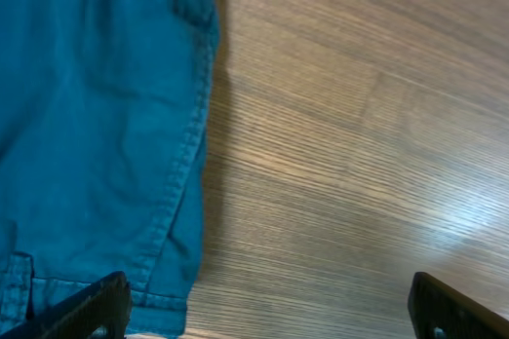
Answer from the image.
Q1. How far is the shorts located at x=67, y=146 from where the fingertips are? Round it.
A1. 12 centimeters.

